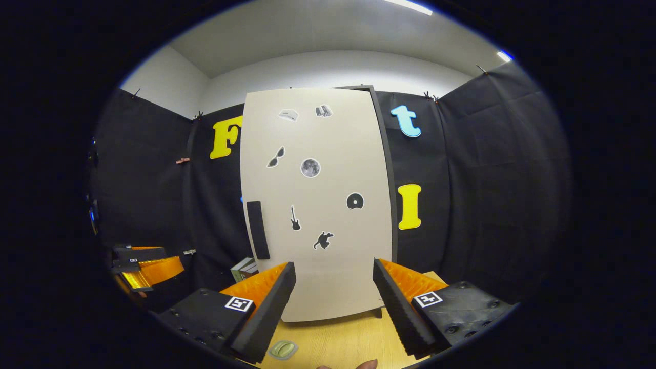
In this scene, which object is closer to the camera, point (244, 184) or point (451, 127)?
point (244, 184)

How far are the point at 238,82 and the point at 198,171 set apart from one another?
2.592 ft

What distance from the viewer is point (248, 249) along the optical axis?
697mm

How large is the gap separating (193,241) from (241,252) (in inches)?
11.85

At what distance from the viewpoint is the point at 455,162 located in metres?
0.84

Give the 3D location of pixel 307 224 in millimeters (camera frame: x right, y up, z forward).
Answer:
(-47, -88, 342)

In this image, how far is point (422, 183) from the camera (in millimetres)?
905

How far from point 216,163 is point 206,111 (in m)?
0.52

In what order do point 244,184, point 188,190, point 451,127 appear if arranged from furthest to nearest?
1. point 451,127
2. point 188,190
3. point 244,184

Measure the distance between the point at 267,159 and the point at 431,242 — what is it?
1.11 meters

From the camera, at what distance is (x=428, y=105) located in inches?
36.91

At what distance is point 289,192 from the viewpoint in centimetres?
33.8

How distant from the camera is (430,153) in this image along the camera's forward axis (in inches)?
35.93

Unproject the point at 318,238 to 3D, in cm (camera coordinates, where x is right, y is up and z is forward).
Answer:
(-2.3, -12.3, 34.5)

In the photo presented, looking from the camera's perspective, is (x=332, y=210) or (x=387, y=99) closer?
(x=332, y=210)

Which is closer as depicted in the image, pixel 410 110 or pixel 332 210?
pixel 332 210

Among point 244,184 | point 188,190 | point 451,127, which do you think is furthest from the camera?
point 451,127

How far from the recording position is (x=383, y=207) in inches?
15.04

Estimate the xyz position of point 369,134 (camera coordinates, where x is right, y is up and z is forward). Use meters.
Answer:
(0.103, 0.156, 0.386)

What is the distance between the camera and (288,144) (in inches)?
13.52

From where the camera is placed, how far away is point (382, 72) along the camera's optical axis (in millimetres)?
976

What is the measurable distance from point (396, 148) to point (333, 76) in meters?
0.75

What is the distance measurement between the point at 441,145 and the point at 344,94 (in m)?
0.90
